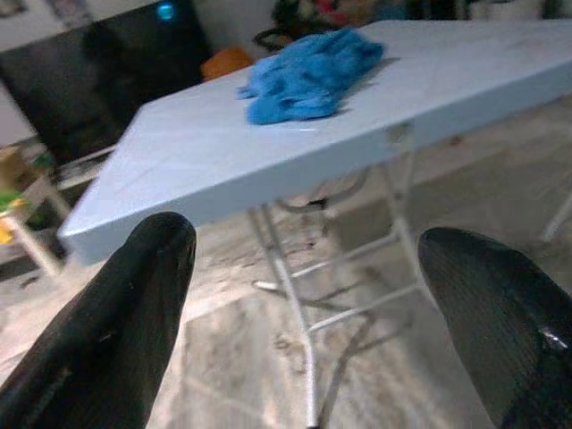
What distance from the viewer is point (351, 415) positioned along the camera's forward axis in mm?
859

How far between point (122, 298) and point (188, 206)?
33.6cm

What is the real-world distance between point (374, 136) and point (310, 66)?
17.8 cm

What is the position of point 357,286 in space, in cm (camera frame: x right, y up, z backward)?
(23.0, -23.7, -118.5)

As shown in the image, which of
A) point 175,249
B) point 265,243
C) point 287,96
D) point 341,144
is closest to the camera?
point 175,249

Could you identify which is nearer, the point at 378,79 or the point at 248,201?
the point at 248,201

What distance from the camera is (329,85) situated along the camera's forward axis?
1.658ft

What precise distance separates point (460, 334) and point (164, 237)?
7.3 centimetres

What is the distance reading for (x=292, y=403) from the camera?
92.4cm

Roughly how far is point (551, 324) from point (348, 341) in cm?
103.5

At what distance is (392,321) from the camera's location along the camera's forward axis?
1038 millimetres

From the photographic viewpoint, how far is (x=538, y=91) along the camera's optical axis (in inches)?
16.71

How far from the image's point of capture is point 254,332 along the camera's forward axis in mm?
1153

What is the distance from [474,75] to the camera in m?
0.46

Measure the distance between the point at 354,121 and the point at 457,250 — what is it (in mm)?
367

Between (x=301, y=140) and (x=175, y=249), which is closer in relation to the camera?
(x=175, y=249)

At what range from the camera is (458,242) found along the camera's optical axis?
3.41 inches

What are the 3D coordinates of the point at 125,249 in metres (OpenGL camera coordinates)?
(-0.035, -0.008, -0.077)

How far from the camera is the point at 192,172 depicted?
1.430 feet

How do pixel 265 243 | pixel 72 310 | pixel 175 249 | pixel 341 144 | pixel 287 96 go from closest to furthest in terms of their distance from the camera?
pixel 72 310 → pixel 175 249 → pixel 341 144 → pixel 287 96 → pixel 265 243

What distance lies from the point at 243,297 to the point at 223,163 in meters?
0.94

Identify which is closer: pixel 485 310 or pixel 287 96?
pixel 485 310

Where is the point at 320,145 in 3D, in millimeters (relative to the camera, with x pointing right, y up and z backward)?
(36, 77, -398)
